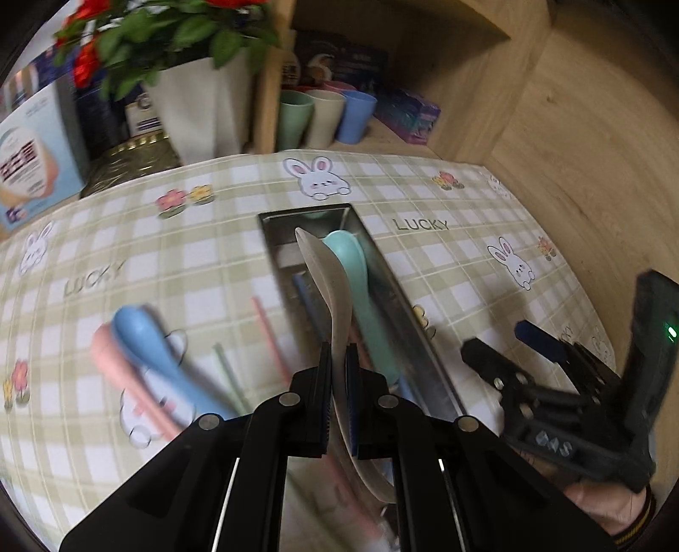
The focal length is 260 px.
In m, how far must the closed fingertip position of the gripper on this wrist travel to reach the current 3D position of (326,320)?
0.09

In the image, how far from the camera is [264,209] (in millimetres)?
286

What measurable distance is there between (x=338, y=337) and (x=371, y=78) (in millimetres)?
700

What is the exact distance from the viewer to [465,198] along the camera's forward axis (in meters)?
0.41

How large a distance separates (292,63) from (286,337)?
0.52 m

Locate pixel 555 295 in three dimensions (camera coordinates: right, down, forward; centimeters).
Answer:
(36.6, 2.3, 32.6)

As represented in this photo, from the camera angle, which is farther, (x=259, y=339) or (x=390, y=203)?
(x=390, y=203)

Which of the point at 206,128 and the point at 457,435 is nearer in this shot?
the point at 457,435

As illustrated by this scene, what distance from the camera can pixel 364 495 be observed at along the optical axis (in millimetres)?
145

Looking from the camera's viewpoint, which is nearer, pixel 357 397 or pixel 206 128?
pixel 357 397

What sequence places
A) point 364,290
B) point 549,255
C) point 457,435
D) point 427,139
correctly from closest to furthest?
point 457,435 < point 364,290 < point 549,255 < point 427,139

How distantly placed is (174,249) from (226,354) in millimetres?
129

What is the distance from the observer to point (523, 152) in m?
0.44

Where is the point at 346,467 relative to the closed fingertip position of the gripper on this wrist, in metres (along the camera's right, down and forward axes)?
(0.007, 0.100, 0.025)

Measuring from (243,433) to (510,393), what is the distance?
4.81 inches

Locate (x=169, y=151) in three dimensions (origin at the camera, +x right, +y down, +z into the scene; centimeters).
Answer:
(-31.4, -24.4, 36.8)

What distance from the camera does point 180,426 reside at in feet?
0.48

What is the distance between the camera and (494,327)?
25.6 cm

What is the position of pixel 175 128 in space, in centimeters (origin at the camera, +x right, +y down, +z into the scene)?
(-23.0, -21.8, 26.9)

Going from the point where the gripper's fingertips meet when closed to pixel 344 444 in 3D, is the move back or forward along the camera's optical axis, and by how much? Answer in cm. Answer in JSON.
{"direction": "forward", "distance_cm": 3.6}

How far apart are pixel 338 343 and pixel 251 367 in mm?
105

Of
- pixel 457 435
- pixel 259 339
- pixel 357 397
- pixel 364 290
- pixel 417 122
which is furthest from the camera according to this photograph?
pixel 417 122

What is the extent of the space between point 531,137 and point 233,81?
60.1 cm

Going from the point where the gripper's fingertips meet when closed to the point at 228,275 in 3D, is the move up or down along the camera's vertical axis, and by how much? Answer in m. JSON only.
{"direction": "up", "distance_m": 0.041}

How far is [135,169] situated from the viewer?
32.9 cm

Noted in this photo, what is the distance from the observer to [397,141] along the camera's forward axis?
1.787ft

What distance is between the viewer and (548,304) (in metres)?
0.31
